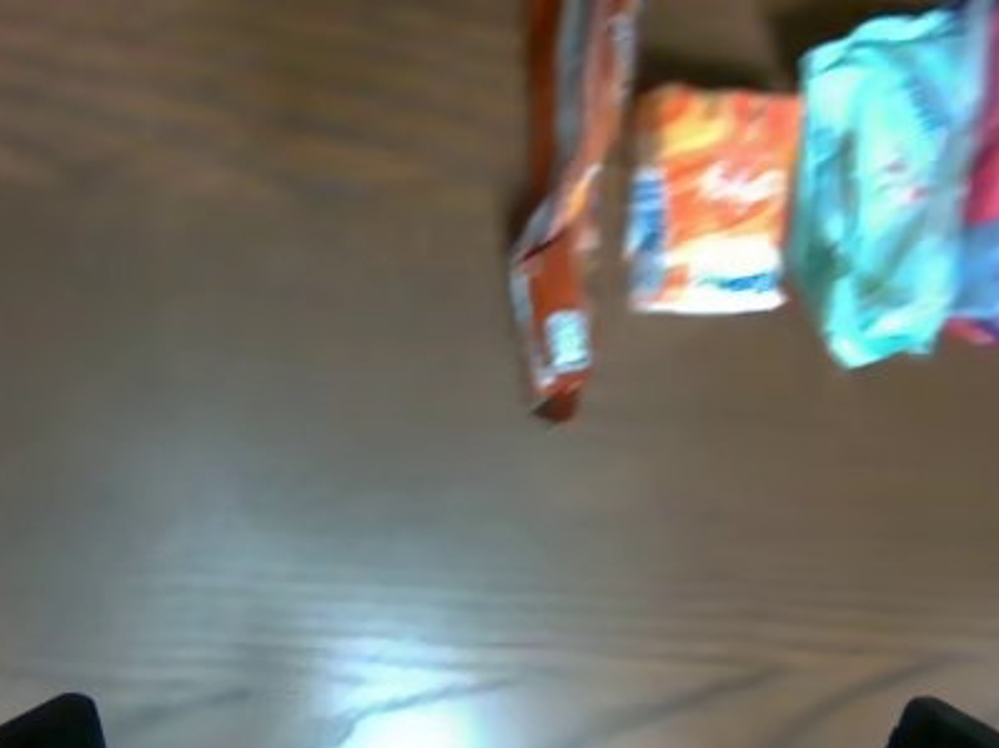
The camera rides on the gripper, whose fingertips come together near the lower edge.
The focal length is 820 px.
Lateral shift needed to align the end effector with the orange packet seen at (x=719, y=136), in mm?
74 millimeters to the right.
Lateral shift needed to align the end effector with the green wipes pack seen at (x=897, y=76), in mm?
130 millimeters to the right.
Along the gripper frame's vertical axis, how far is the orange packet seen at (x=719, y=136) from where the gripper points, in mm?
48 millimeters up.
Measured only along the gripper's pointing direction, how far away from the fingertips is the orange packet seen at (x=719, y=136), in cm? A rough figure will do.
Approximately 21 centimeters.
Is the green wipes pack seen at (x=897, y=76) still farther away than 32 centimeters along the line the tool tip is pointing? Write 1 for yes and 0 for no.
0
